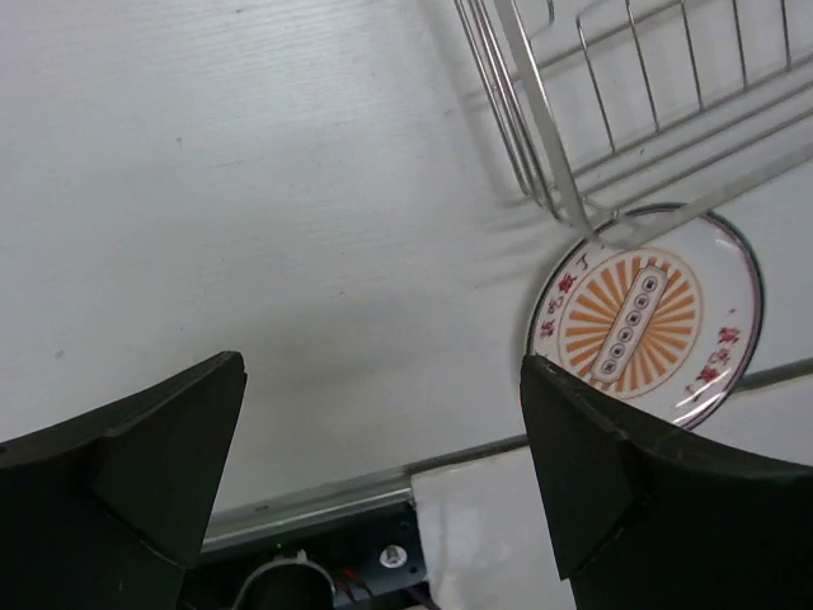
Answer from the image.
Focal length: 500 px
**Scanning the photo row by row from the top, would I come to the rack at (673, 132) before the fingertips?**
Yes.

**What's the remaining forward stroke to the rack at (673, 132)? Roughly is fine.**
Approx. 209 mm.

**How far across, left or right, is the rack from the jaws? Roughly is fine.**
182 mm to the right.

